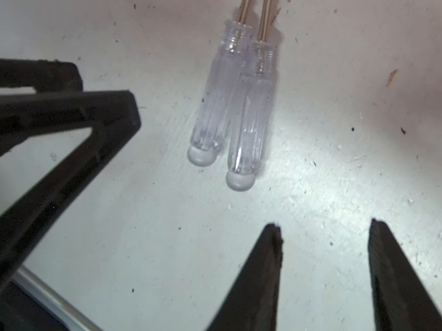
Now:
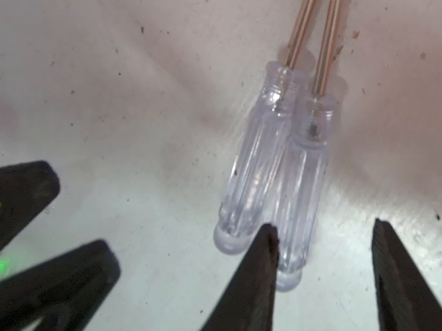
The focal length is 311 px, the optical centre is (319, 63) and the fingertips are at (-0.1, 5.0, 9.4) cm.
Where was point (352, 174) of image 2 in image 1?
[289, 101]
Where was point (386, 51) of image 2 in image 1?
[310, 9]
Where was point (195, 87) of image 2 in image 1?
[174, 46]
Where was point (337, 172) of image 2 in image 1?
[278, 100]
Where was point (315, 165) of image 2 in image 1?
[261, 92]
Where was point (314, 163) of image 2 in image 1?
[260, 90]
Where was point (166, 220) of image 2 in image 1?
[151, 154]
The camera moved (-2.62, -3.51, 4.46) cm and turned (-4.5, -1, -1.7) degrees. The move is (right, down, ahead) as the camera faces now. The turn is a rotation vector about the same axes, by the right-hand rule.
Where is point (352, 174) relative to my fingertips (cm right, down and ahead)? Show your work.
Same point in image 1: (289, 101)
Lens distortion: small
With the camera's turn undone = (289, 101) rotated by (4.5, 1, 1.7) degrees = (294, 76)
Parallax in y = 76 - 174 = -98 px
Pixels from centre = 76 - 63 = 13 px
Depth = (focal length * move down - pixels from centre * move ahead) / parallax = (311 * (-3.51) - 13 * 4.46) / (-98) = (-1091.61 - 57.98) / (-98) = -1149.59 / (-98) = 11.7 cm
Right of the camera ~ 1.2 cm
Down from the camera ~ 3.9 cm
Offset = (right, down, depth) - fingertips = (1.2, 3.9, 11.7) - (-0.1, 5.0, 9.4) = (1.3, -1.1, 2.3) cm
Between the fingers? no
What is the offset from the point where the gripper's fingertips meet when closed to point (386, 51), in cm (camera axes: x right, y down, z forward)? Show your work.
Same point in image 1: (310, 9)
Lens distortion: small
With the camera's turn undone = (310, 9) rotated by (4.5, 1, 1.7) degrees = (317, -17)
Parallax in x = 317 - 386 = -69 px
Pixels from centre = 317 - 319 = -2 px
Depth = (focal length * move right - pixels from centre * move ahead) / parallax = (311 * (-2.62) - (-2) * 4.46) / (-69) = (-814.82 - (-8.92)) / (-69) = -805.9 / (-69) = 11.7 cm
Right of the camera = (x - centre x) * depth / focal length = (386 - 319) * 11.7 / 311 = 2.5 cm
Down from the camera = (y - centre y) * depth / focal length = (51 - 63) * 11.7 / 311 = -0.5 cm
Offset = (right, down, depth) - fingertips = (2.5, -0.5, 11.7) - (-0.1, 5.0, 9.4) = (2.6, -5.5, 2.3) cm
Between the fingers? no
